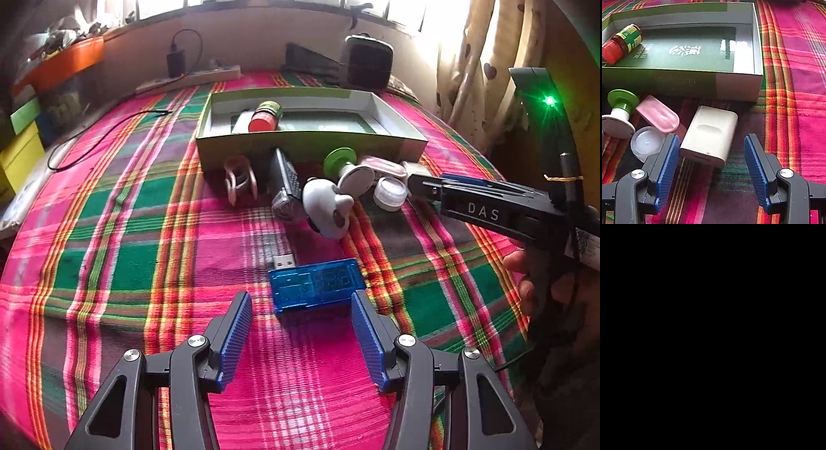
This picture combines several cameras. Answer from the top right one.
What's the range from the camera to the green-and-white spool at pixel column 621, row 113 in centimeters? 13.6
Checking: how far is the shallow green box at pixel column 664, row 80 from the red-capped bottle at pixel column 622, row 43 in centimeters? 9.8
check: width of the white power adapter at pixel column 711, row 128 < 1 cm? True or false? false
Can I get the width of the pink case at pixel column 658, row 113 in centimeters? 1.9
